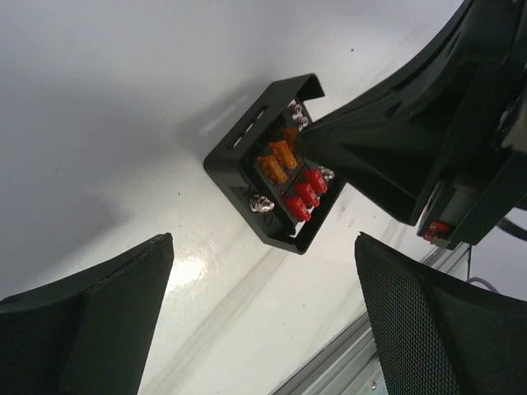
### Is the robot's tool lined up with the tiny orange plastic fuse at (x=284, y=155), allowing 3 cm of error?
Yes.

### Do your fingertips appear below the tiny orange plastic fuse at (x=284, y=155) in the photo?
Yes.

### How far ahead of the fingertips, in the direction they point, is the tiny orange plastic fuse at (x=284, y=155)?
55 mm.

